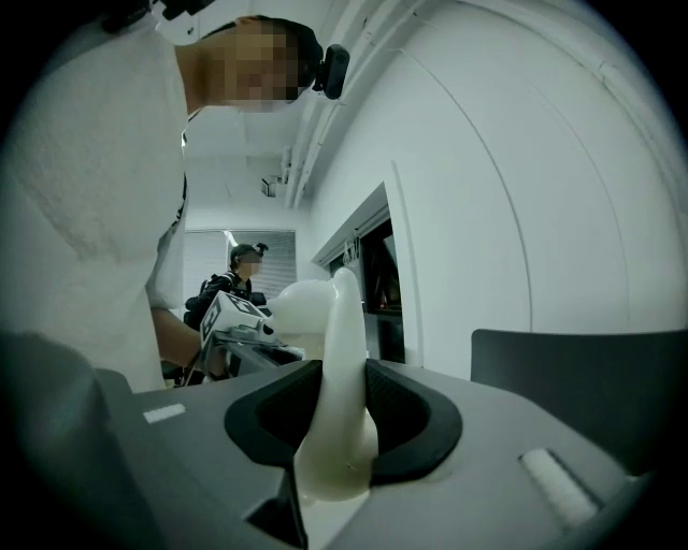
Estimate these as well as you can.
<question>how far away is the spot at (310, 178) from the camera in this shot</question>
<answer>234 cm</answer>
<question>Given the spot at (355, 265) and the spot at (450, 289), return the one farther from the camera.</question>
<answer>the spot at (355, 265)</answer>
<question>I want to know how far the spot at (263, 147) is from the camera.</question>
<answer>174 cm</answer>
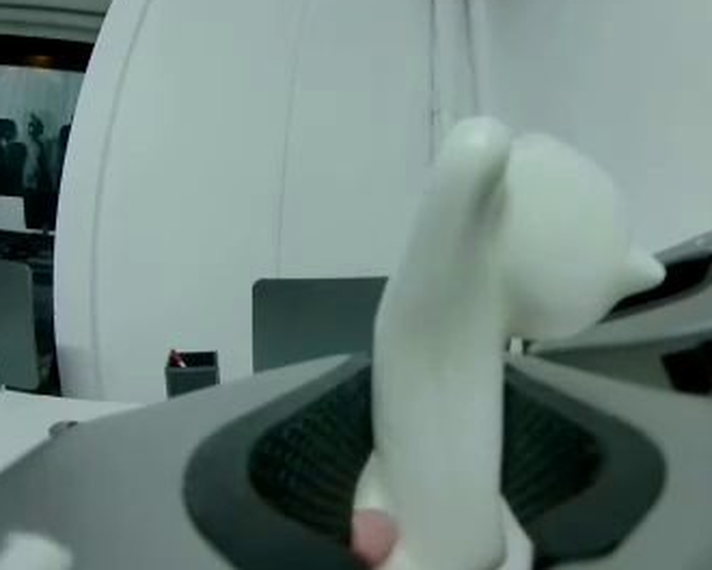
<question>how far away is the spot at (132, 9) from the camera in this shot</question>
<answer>57 cm</answer>
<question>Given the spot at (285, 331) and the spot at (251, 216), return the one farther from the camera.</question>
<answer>the spot at (251, 216)</answer>
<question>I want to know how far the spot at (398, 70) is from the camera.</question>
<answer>92 cm</answer>
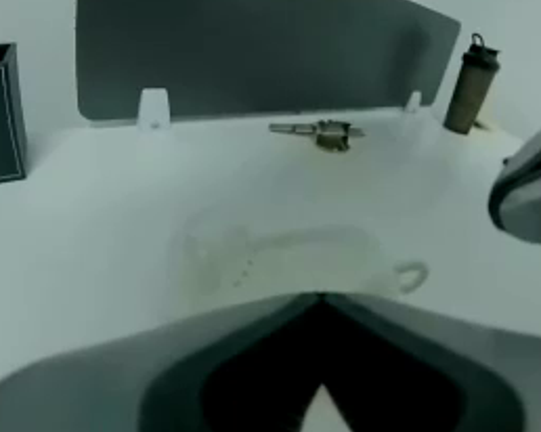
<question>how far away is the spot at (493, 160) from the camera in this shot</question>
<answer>53 cm</answer>
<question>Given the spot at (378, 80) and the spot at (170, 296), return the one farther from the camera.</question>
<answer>the spot at (378, 80)</answer>
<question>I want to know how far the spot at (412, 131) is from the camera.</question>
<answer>58 cm</answer>
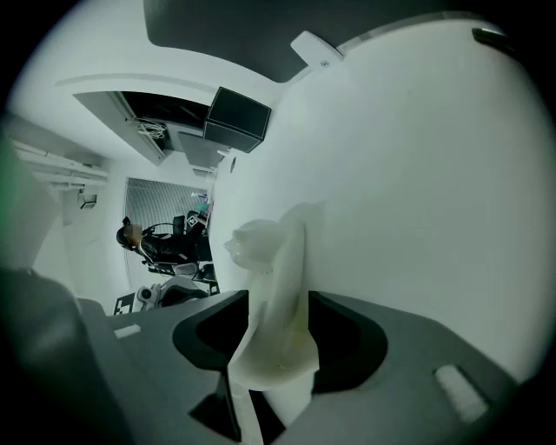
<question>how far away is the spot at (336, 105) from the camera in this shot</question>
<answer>10 cm</answer>
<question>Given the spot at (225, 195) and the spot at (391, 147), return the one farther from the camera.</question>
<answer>the spot at (225, 195)</answer>
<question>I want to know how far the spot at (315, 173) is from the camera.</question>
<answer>12 cm</answer>
